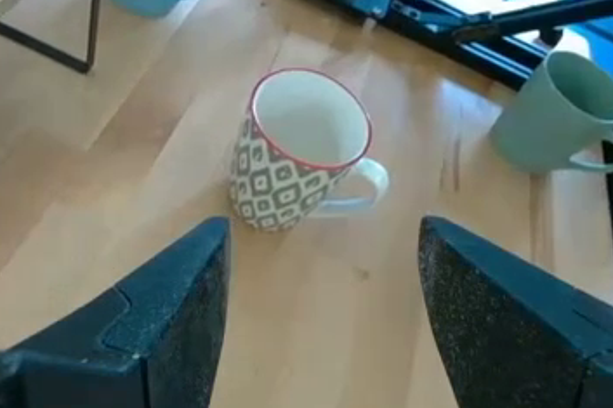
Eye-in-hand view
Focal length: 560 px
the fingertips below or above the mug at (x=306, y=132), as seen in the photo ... below
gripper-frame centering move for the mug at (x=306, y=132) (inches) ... right by 0.6, then down by 3.1
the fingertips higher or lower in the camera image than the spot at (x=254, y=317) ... higher
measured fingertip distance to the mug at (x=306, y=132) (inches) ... 11.9
